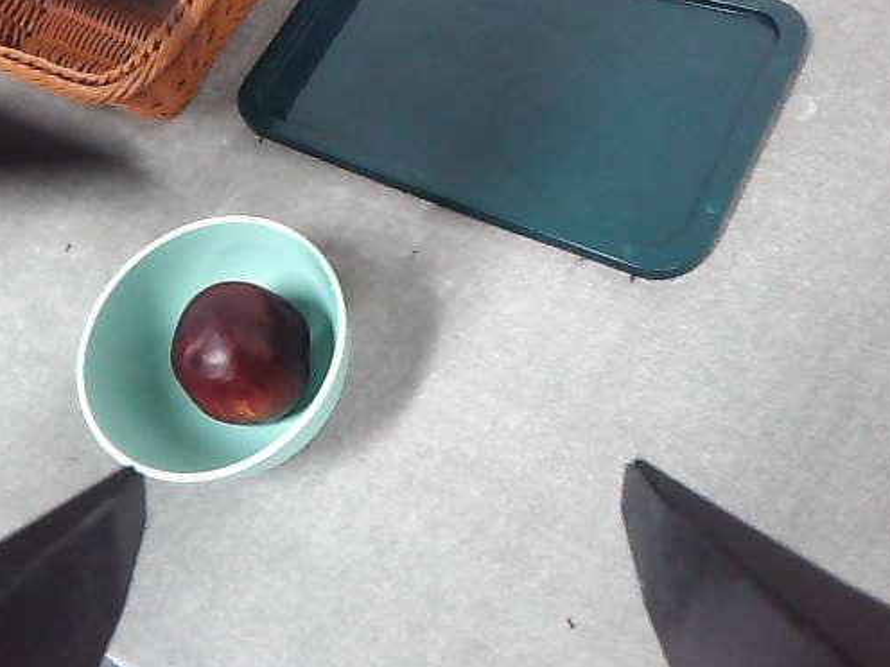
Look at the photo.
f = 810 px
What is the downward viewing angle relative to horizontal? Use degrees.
66°

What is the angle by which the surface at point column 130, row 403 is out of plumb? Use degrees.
24°

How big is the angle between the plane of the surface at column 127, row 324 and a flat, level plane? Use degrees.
63°

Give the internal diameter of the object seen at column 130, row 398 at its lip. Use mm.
116 mm

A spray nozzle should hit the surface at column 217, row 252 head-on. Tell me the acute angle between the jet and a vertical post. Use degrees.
70°

